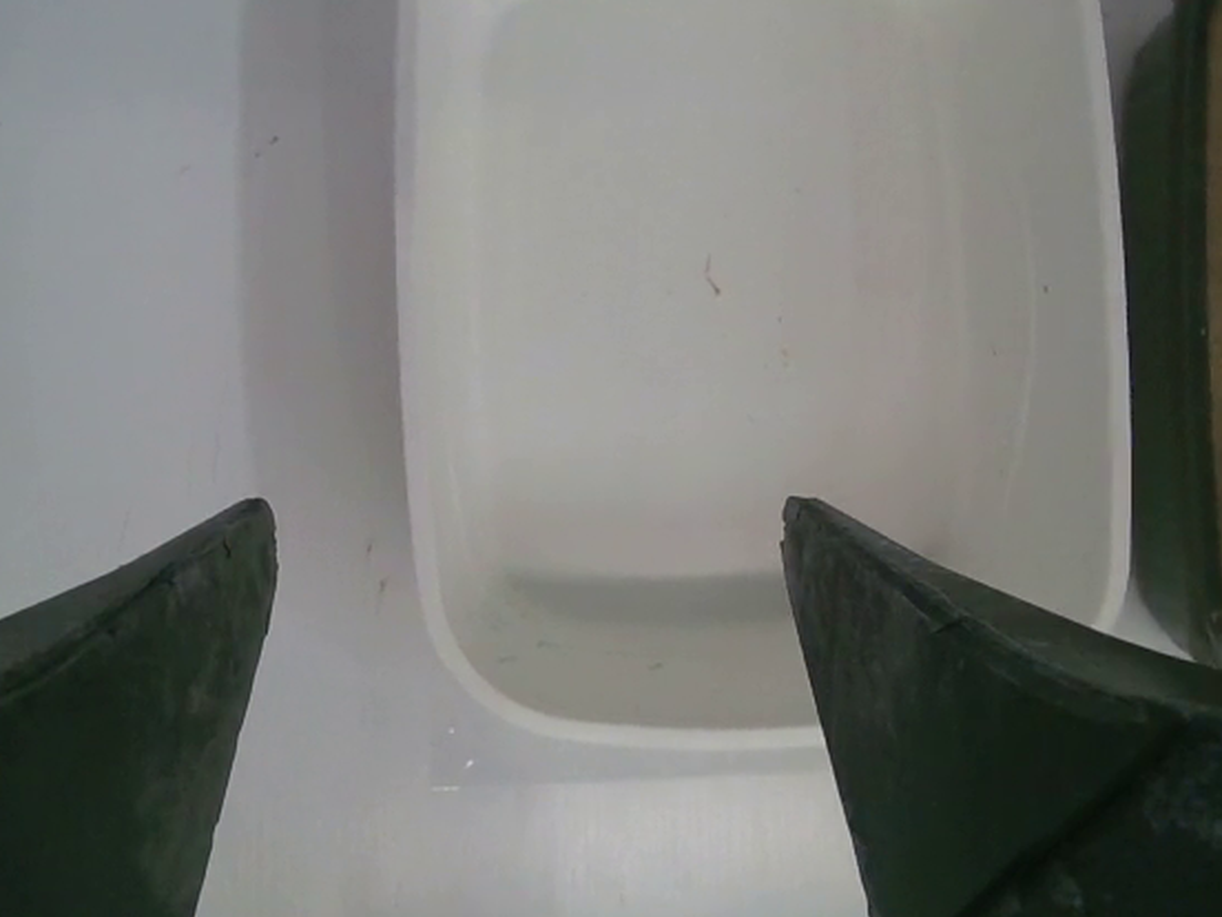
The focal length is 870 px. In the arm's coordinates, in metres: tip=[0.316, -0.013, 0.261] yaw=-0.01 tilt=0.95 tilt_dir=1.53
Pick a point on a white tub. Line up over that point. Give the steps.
White tub: pixel (758, 200)
Going straight down, the gripper lands at: (509, 492)
Offset right in the picture ≈ 0.117 m
Offset up in the picture ≈ 0.136 m
Picture right, in the arm's axes = (cos(yaw), sin(yaw)) = (cos(-0.01), sin(-0.01)) = (1.000, -0.010)
Picture up, in the arm's axes = (-sin(yaw), cos(yaw)) = (0.010, 1.000)
Move = offset right * picture right + offset up * picture up = 0.117 * (1.000, -0.010) + 0.136 * (0.010, 1.000) = (0.118, 0.135) m
New position = tip + move = (0.316, -0.013) + (0.118, 0.135) = (0.434, 0.122) m
Length of the move = sqrt(0.118^2 + 0.135^2) = 0.179 m
Lined up already (within 0.02 m)? 0.179 >= 0.02, so no
